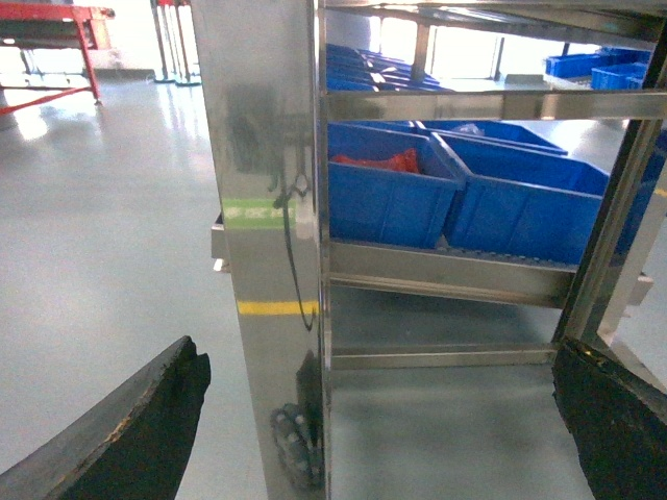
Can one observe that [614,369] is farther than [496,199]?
No

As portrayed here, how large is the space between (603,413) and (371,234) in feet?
2.74

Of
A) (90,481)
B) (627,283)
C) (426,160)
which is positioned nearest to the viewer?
(90,481)

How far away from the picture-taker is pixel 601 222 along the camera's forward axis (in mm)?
801

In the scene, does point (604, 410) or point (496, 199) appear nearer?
point (604, 410)

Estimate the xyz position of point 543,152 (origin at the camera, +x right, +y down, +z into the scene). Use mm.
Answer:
(586, -307, 1192)

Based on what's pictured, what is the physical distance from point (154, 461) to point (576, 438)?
9.3 cm

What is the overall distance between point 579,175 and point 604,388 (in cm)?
129.9

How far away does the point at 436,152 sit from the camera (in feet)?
3.31

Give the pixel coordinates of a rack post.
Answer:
(266, 240)

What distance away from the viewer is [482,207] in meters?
0.89

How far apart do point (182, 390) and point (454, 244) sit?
89.7 cm

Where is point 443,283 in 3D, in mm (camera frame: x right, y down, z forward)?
(228, 54, 917)

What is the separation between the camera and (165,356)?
86 mm

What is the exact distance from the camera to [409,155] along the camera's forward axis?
1.09 m

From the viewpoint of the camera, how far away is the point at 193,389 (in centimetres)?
9.3

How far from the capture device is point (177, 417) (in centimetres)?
8.5

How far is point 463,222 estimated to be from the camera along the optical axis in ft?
2.97
